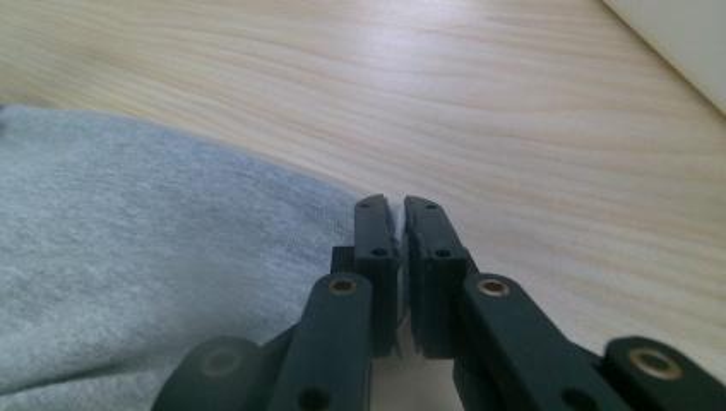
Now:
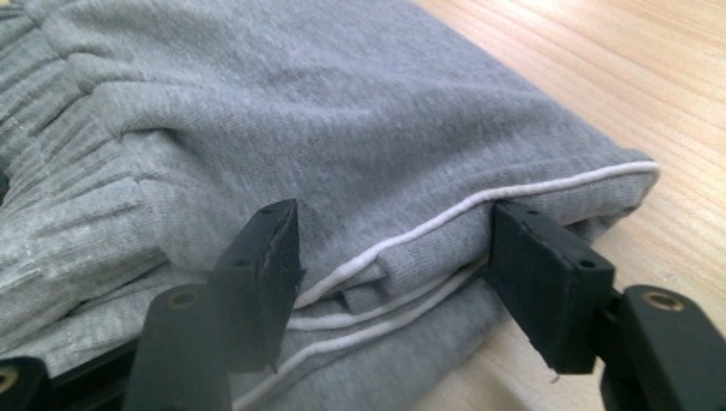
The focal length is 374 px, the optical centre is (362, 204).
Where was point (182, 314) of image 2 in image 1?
on the gripper
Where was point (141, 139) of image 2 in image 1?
out of view
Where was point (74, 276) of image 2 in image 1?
out of view
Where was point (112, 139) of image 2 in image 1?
out of view
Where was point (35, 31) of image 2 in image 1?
out of view
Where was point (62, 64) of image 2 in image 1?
out of view
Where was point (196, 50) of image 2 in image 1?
out of view
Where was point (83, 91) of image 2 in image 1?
out of view
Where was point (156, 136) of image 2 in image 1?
out of view
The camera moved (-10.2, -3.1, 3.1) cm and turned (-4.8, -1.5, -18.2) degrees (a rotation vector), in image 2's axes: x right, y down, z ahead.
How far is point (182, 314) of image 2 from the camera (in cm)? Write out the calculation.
Match in image 1: it moves with the camera, so can't triangulate
Depth by eye ≈ 5.8 cm
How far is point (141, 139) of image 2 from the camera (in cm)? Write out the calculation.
Match in image 1: out of view, so can't triangulate
Depth by eye ≈ 9.0 cm
